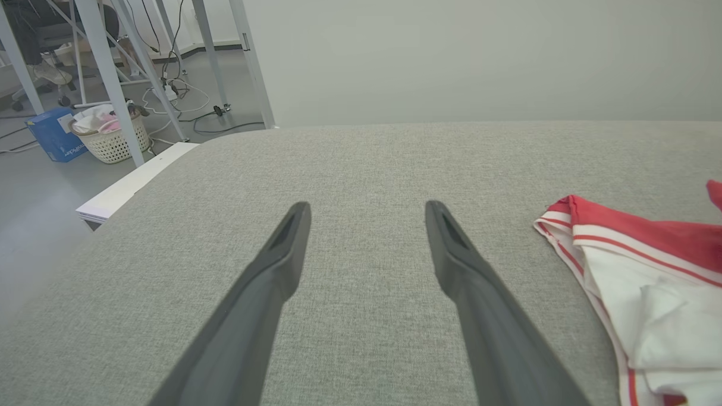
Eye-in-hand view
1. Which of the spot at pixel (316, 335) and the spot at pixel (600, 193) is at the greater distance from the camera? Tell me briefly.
The spot at pixel (600, 193) is farther.
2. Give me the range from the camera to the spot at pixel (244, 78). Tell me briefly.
It's about 198 centimetres away.
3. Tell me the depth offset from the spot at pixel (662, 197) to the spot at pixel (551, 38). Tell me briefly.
The gap is 26 centimetres.
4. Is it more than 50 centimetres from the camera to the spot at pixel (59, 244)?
Yes
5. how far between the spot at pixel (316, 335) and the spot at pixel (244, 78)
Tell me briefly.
Just about 219 centimetres.
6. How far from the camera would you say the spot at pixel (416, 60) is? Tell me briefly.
Close to 57 centimetres.
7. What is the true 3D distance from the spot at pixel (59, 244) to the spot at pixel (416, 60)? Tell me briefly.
About 115 centimetres.
